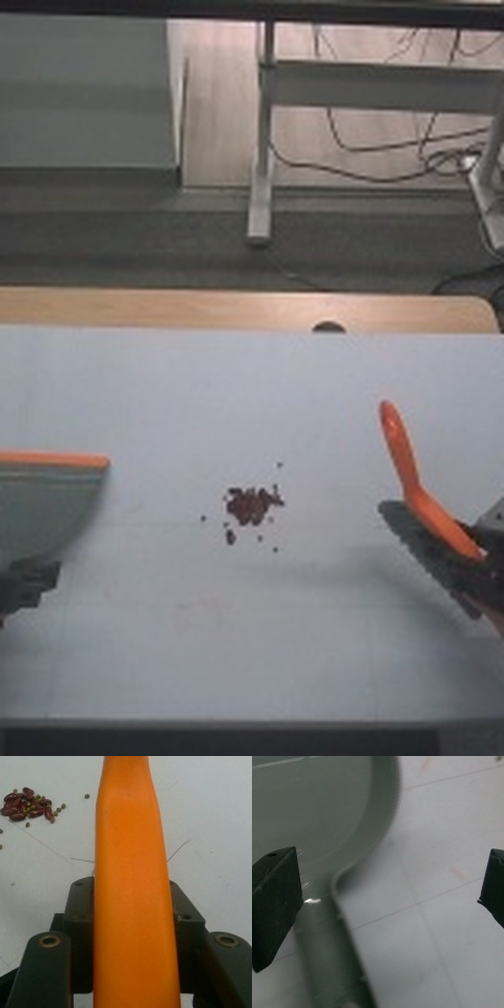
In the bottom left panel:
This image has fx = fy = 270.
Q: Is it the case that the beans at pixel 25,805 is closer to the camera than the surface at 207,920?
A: nope
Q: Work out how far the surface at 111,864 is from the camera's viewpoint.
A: roughly 8.7 cm
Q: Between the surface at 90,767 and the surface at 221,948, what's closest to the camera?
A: the surface at 221,948
